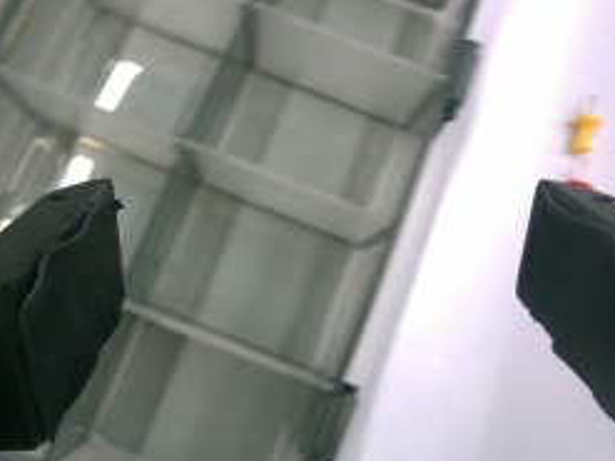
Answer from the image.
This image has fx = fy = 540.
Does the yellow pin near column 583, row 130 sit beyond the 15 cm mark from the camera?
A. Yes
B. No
A. Yes
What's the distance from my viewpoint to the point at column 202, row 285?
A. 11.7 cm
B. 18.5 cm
B. 18.5 cm
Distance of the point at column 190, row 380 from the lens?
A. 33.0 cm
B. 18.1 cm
B. 18.1 cm
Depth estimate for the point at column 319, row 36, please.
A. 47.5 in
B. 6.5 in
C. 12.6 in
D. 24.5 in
B. 6.5 in
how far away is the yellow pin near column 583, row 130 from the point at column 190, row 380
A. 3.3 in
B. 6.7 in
B. 6.7 in
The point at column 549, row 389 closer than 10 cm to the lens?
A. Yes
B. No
B. No
